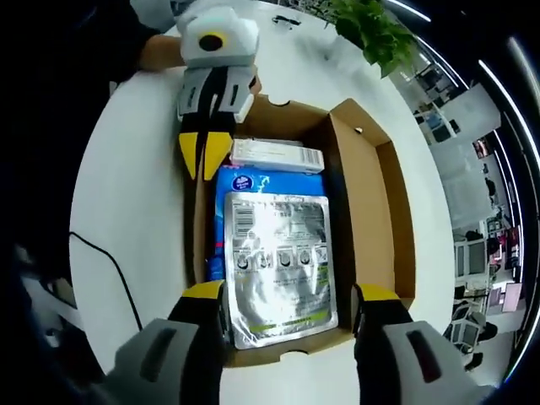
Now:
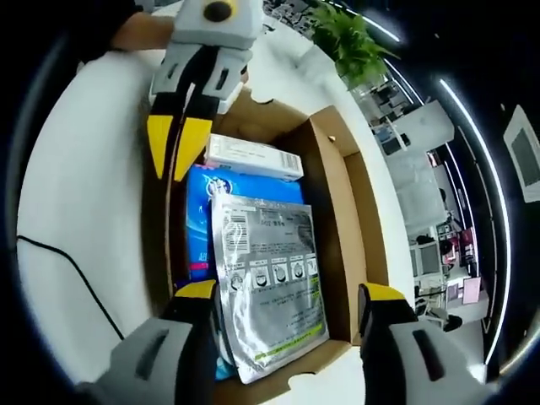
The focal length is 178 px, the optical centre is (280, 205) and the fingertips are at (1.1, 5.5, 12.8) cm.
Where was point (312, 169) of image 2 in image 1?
[332, 162]
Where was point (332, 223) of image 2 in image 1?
[346, 213]
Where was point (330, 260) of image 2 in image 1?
[340, 250]
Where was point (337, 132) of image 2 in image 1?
[363, 123]
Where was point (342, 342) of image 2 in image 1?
[347, 332]
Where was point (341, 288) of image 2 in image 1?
[348, 279]
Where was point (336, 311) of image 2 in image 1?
[346, 300]
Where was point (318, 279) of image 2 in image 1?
[329, 267]
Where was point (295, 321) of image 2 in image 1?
[295, 304]
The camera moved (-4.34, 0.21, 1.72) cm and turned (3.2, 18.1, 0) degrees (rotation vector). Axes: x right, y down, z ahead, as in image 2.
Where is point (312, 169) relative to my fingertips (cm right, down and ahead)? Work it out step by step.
Same point in image 1: (332, 162)
Lens distortion: small
Corrected for the turn = (332, 162) rotated by (-3.2, -18.1, 0) degrees = (274, 174)
Parallax in x = 274 − 312 = -38 px
Pixels from centre = 274 − 280 = -6 px
Depth = (focal length × move right − pixels from centre × move ahead) ÷ parallax = (178 × (-4.34) − (-6) × 1.72) ÷ (-38) = (-772.52 − (-10.32)) ÷ (-38) = -762.2 ÷ (-38) = 20.1 cm
Right of the camera ≈ 3.7 cm
Down from the camera ≈ -4.2 cm
From the fingertips = (right, down, depth) − fingertips = (3.7, -4.2, 20.1) − (1.1, 5.5, 12.8) = (2.6, -9.7, 7.3) cm
Would closing now pinch that exact spot? no
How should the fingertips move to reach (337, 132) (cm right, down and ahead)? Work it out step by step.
Same point in image 1: (363, 123)
Lens distortion: too large to triangulate
Depth ≈ 26.2 cm
Right of the camera ≈ 9.3 cm
Down from the camera ≈ -11.9 cm
From the fingertips = (right, down, depth) − fingertips = (9.3, -11.9, 26.2) − (1.1, 5.5, 12.8) = (8.2, -17.4, 13.4) cm
Would closing now pinch that exact spot? no
